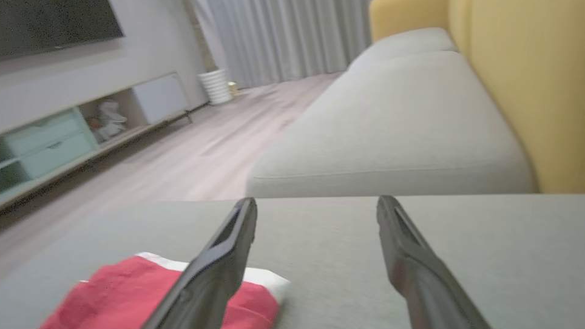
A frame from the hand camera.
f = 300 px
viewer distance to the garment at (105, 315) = 23.5 centimeters
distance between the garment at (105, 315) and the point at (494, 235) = 34.7 centimeters
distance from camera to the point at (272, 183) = 63.1 centimeters
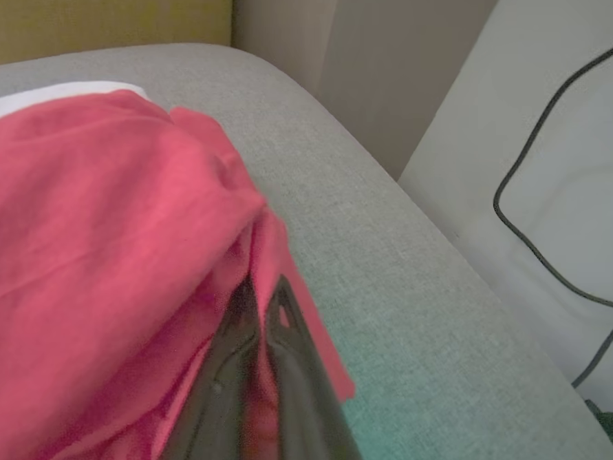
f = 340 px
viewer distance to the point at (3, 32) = 29.6 centimeters
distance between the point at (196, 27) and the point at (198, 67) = 14.8 centimeters
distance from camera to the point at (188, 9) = 38.6 centimeters
